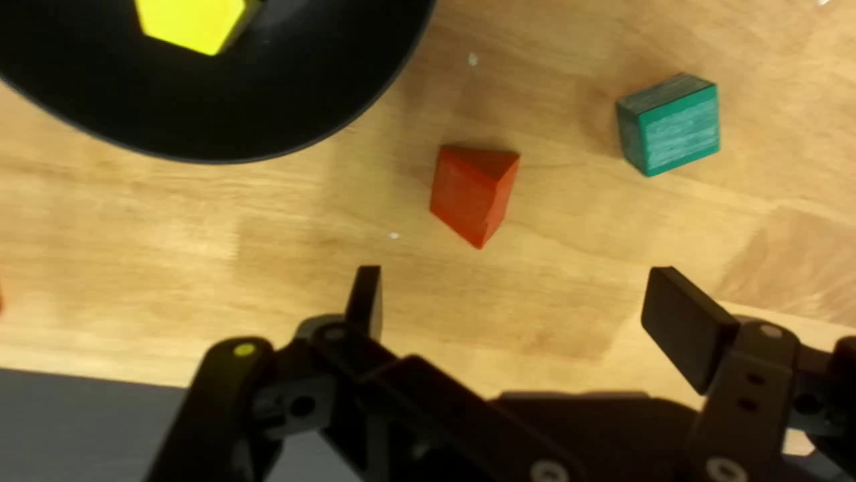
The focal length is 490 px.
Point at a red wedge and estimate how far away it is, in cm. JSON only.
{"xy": [462, 190], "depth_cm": 25.0}
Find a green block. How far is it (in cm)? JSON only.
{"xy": [678, 127], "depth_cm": 24.7}
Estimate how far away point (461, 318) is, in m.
0.334
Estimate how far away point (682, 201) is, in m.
0.305
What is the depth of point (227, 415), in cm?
8.7
